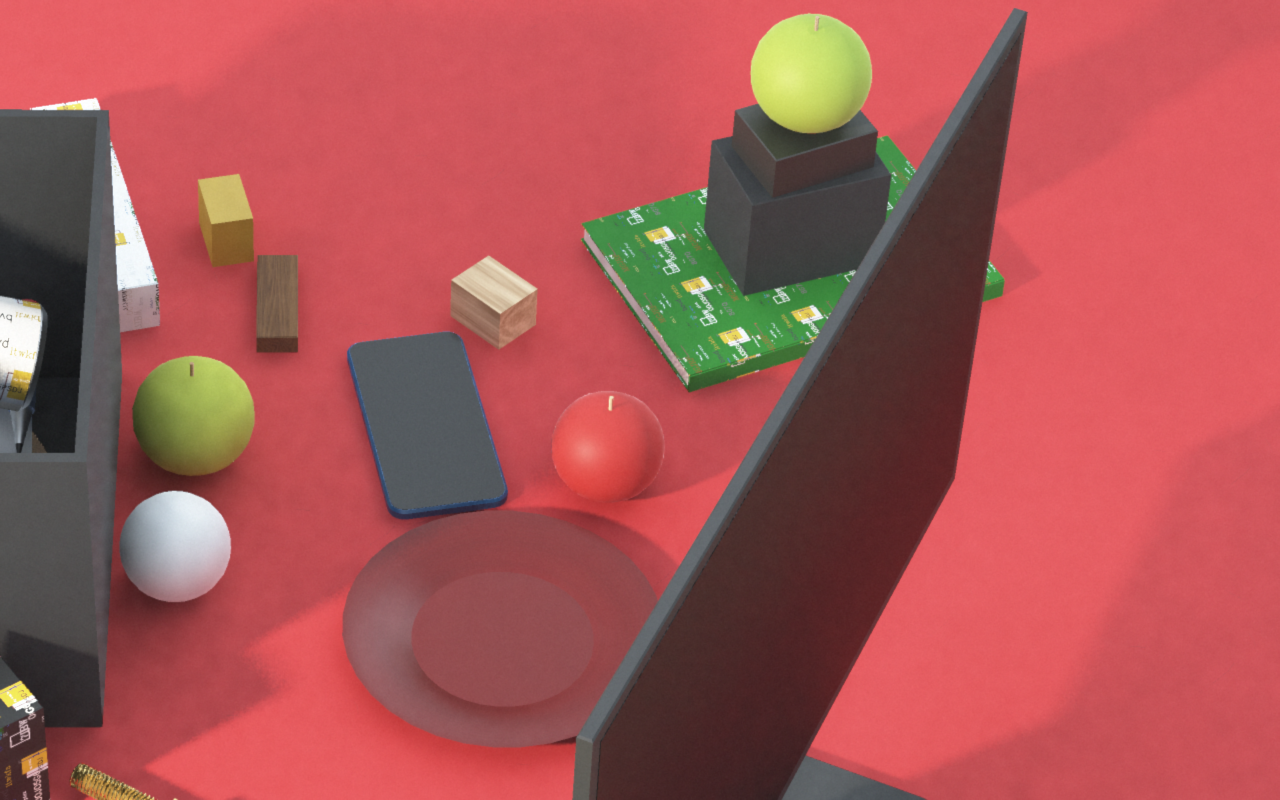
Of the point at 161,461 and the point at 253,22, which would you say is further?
the point at 253,22

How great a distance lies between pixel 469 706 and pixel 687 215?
1.502 ft

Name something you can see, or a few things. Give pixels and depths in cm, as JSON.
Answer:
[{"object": "box", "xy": [800, 152], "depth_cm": 251.8}]

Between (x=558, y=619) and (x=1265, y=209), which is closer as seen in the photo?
(x=558, y=619)

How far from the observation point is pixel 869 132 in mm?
2537

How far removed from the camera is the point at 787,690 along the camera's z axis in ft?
6.887

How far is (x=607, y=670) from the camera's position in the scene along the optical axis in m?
2.346

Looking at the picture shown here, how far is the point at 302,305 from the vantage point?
2.576 meters

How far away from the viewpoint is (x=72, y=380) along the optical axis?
2509mm

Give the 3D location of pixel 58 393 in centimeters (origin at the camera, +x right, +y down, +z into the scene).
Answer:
(-37.0, -0.4, 250.0)

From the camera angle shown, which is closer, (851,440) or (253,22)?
(851,440)

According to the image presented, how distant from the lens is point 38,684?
7.470ft

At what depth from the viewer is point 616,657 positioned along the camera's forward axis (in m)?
2.354

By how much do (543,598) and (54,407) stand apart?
0.347 meters

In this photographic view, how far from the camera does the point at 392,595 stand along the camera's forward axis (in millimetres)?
2380

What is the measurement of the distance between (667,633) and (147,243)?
907mm

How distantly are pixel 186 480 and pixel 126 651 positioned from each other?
14.7 cm

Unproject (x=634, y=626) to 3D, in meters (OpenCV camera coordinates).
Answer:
(-0.003, 0.137, 2.370)
